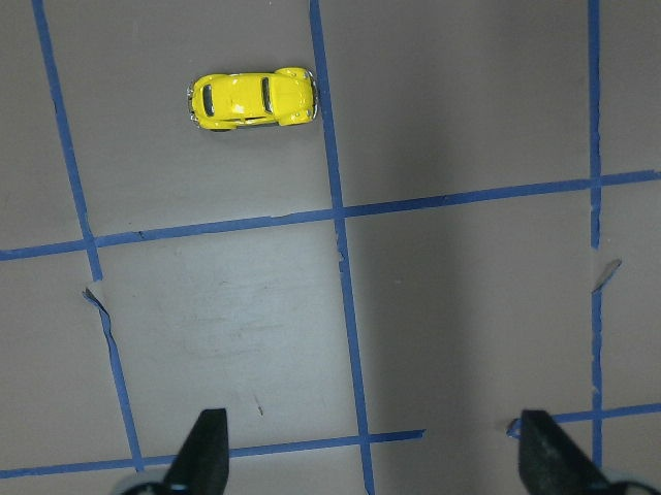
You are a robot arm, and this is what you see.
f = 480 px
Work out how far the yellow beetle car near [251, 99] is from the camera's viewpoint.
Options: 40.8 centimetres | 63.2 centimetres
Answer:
40.8 centimetres
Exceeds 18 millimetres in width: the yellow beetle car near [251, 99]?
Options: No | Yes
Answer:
Yes
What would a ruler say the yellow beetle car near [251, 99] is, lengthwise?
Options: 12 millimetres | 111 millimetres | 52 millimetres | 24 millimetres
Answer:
111 millimetres
